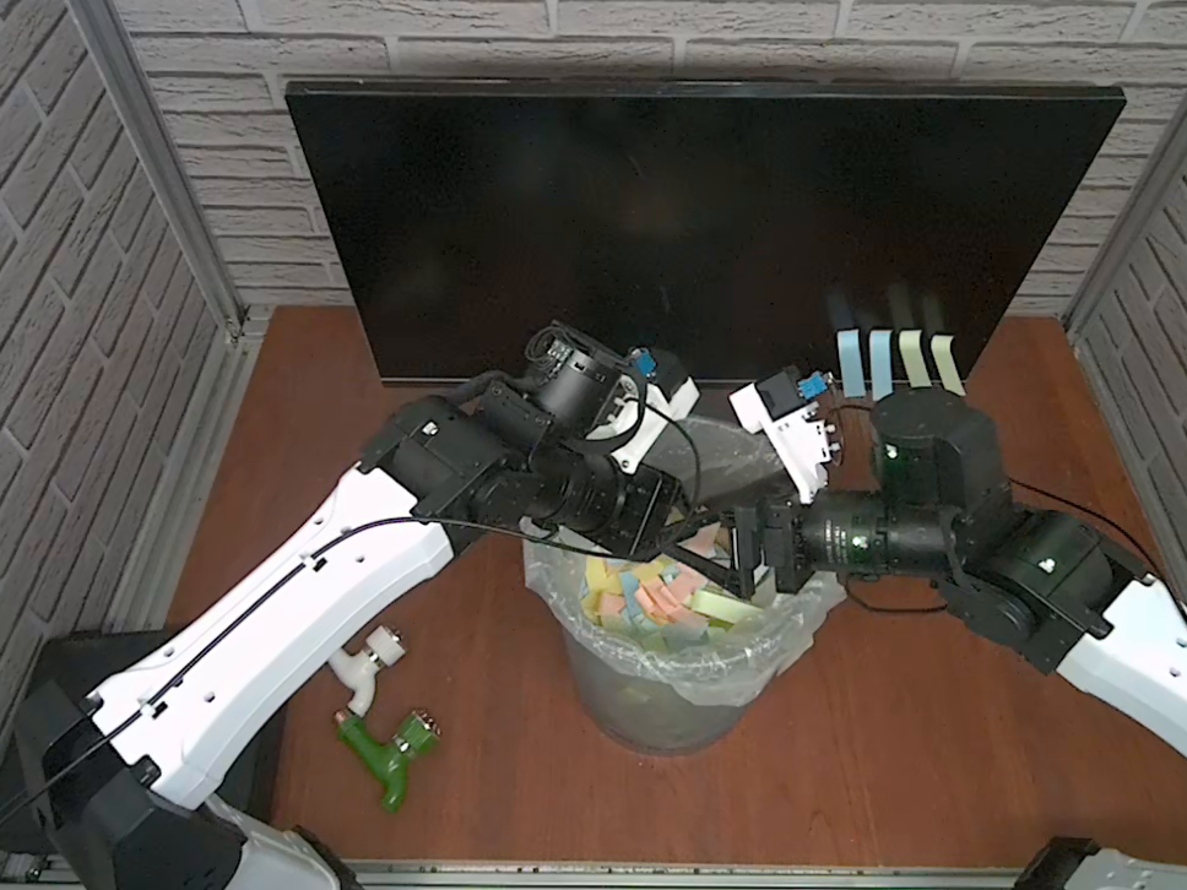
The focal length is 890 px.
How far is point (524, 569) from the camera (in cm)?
68.4
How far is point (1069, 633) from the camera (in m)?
0.481
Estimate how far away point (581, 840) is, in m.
0.814
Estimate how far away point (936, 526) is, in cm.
52.8
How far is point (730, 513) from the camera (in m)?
0.582
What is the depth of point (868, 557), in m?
0.578
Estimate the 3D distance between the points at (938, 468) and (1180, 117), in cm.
75.9
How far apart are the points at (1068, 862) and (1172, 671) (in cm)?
29.7
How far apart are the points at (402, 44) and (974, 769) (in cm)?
94.3
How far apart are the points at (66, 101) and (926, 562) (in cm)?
91.0
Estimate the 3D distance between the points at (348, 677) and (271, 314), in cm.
56.3
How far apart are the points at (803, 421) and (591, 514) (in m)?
0.158
